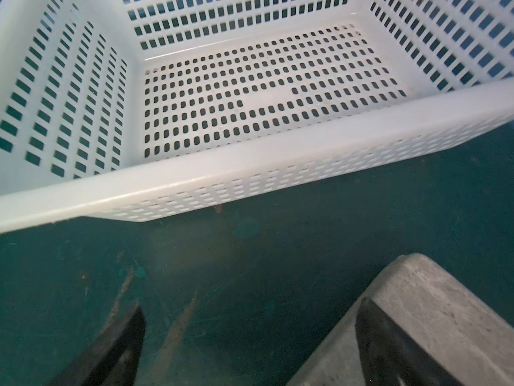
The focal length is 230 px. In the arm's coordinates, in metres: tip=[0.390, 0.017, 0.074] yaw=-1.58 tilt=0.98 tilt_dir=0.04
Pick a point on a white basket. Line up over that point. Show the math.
White basket: at (92, 87)
Spot straight below the gripper: (246, 317)
Error right in the image: about -0.119 m
Error up in the image: about 0.155 m
Image right, in the arm's axes = (cos(yaw), sin(yaw)) = (cos(-1.58), sin(-1.58)) = (-0.009, -1.000)
Image up, in the arm's axes = (-sin(yaw), cos(yaw)) = (1.000, -0.009)
Move = error right * image right + error up * image up = -0.119 * (-0.009, -1.000) + 0.155 * (1.000, -0.009) = (0.156, 0.118) m
Target = tip + move = (0.390, 0.017) + (0.156, 0.118) = (0.546, 0.135) m
Distance to move = sqrt(0.156^2 + 0.118^2) = 0.196 m
Lined up to begin with (within 0.02 m)? 0.196 >= 0.02, so no
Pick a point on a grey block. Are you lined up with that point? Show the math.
Grey block: at (455, 327)
Spot straight below the gripper: (246, 317)
Error right in the image: about 0.103 m
Error up in the image: about -0.006 m
Image right, in the arm's axes = (cos(yaw), sin(yaw)) = (cos(-1.58), sin(-1.58)) = (-0.009, -1.000)
Image up, in the arm's axes = (-sin(yaw), cos(yaw)) = (1.000, -0.009)
Move = error right * image right + error up * image up = 0.103 * (-0.009, -1.000) + (-0.006) * (1.000, -0.009) = (-0.007, -0.103) m
Target = tip + move = (0.390, 0.017) + (-0.007, -0.103) = (0.383, -0.086) m
Distance to move = sqrt((-0.007)^2 + (-0.103)^2) = 0.103 m
Lined up (within 0.02 m)? 0.103 >= 0.02, so no
